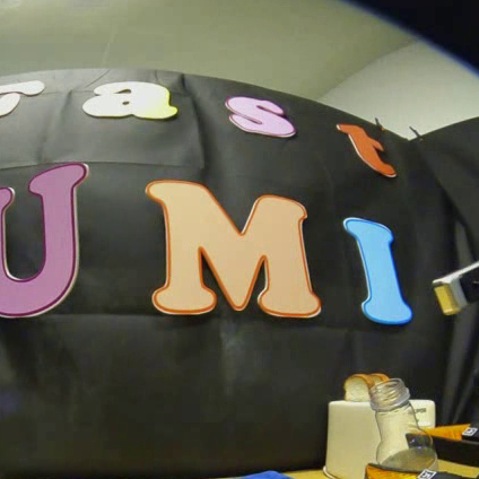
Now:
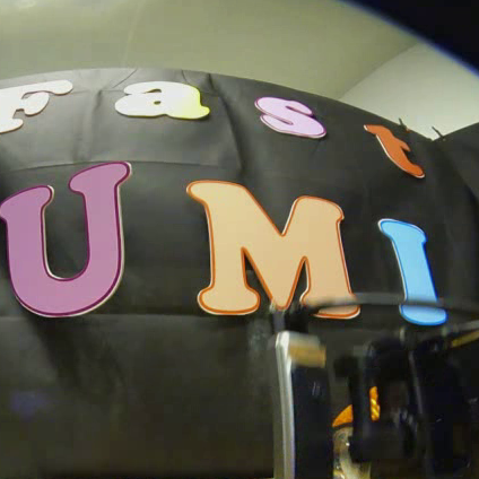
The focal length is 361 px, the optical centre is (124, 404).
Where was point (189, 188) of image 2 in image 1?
[148, 188]
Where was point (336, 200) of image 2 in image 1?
[299, 199]
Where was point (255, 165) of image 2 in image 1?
[219, 165]
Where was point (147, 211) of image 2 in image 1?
[106, 212]
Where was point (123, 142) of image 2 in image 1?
[87, 143]
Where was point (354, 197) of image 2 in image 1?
[319, 196]
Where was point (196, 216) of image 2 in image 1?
[154, 216]
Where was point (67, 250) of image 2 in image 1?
[25, 251]
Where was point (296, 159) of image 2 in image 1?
[261, 159]
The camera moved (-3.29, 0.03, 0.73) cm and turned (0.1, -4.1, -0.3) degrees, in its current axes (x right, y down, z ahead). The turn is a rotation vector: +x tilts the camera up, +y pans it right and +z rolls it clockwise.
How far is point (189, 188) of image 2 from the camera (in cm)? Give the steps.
Same point in image 1: (148, 188)
Lens distortion: too large to triangulate
Depth ≈ 58.9 cm
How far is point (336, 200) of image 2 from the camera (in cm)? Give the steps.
Same point in image 1: (299, 199)
Lens distortion: too large to triangulate
Depth ≈ 59.3 cm
